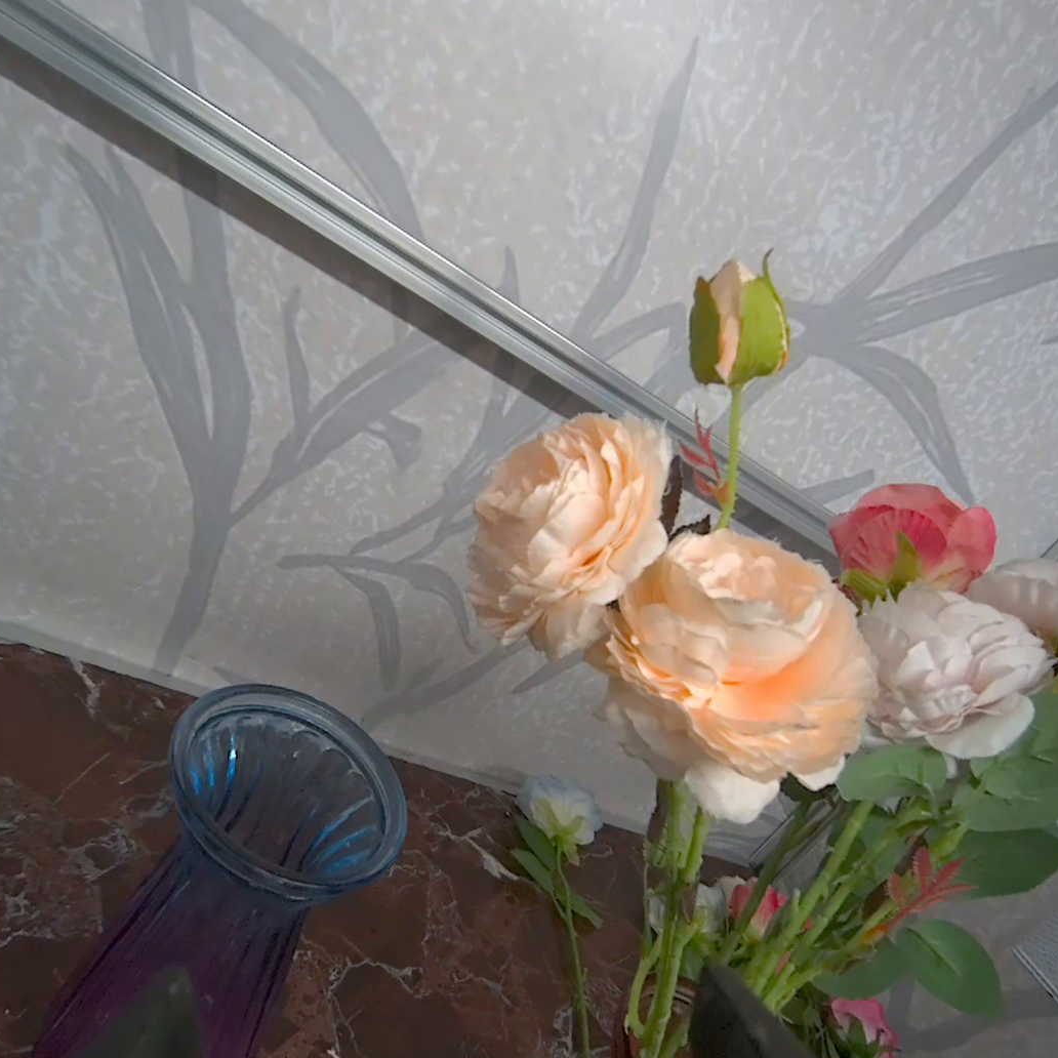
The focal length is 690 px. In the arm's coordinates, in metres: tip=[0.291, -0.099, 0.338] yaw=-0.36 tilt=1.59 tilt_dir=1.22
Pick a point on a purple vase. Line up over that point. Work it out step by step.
Purple vase: pixel (285, 783)
Going straight down, the gripper lands: below the picture
Gap right in the picture: about -0.004 m
Gap up in the picture: about 0.191 m
Picture right, in the arm's axes = (cos(yaw), sin(yaw)) = (cos(-0.36), sin(-0.36)) = (0.936, -0.352)
Picture up, in the arm's axes = (-sin(yaw), cos(yaw)) = (0.352, 0.936)
Move = gap right * picture right + gap up * picture up = -0.004 * (0.936, -0.352) + 0.191 * (0.352, 0.936) = (0.063, 0.180) m
Goal = tip + move = (0.291, -0.099) + (0.063, 0.180) = (0.354, 0.081) m
Distance to move = sqrt(0.063^2 + 0.180^2) = 0.191 m
Lined up already (within 0.02 m)? 0.191 >= 0.02, so no
